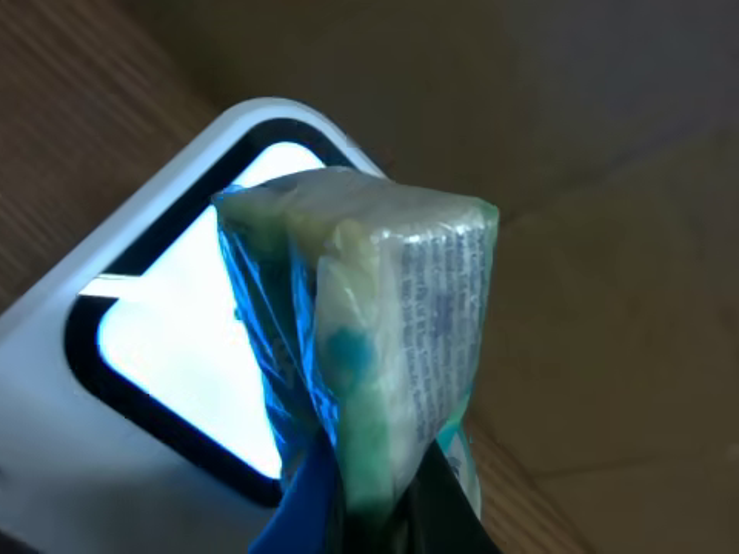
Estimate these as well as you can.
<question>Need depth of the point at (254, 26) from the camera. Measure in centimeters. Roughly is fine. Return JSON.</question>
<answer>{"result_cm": 22}</answer>
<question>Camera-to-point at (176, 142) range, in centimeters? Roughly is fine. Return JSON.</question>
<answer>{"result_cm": 21}</answer>
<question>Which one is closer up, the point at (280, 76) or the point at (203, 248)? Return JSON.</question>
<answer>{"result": "point at (203, 248)"}</answer>
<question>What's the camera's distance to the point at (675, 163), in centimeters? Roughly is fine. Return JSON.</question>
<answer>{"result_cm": 17}</answer>
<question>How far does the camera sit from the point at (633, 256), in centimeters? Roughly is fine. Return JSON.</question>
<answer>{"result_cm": 19}</answer>
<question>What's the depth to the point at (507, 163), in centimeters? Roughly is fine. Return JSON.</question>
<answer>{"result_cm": 20}</answer>
